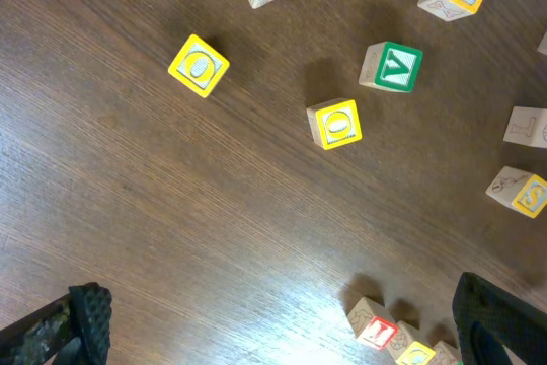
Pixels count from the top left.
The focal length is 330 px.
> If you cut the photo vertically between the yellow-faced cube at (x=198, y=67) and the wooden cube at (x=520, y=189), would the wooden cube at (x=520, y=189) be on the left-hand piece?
no
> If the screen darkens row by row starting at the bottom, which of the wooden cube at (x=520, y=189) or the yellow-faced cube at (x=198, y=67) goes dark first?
the wooden cube
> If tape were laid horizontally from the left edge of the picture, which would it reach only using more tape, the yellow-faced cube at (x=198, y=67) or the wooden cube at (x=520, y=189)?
the wooden cube
